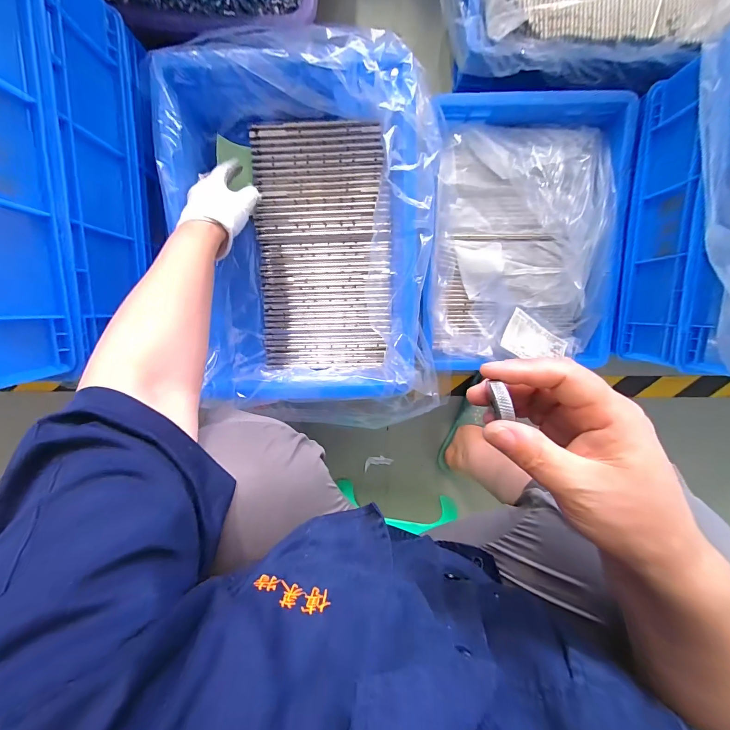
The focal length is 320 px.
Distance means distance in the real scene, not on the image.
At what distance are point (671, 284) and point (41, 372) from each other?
0.744 m

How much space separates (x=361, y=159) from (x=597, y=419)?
1.533 ft

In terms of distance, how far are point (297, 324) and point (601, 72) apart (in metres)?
0.575

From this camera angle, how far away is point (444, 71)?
0.555 meters

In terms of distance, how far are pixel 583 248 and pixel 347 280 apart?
1.241ft

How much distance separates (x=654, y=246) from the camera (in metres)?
0.475

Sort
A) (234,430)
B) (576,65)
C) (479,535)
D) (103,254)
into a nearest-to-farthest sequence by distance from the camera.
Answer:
1. (234,430)
2. (103,254)
3. (479,535)
4. (576,65)

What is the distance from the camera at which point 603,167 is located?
49.0cm

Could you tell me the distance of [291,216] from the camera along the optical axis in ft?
1.596

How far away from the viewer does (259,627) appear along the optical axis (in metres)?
0.165

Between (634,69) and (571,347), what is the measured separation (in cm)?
40.0

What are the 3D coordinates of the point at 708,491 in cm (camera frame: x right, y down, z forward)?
(113.0, 41.7, 105.3)

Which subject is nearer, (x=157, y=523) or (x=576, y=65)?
(x=157, y=523)

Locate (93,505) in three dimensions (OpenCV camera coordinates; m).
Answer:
(-0.144, 0.075, 0.170)

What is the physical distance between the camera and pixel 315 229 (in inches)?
19.16

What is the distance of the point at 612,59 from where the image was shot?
0.446m

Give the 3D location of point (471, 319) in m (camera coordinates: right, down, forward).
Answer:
(0.174, -0.074, 0.525)

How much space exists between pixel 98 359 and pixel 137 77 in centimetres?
37.3

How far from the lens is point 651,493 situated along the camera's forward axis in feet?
0.485

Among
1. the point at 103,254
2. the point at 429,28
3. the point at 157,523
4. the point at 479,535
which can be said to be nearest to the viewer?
the point at 157,523

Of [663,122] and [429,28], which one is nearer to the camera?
[663,122]

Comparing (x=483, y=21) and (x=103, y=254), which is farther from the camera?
(x=483, y=21)

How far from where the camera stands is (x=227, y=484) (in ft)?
0.795
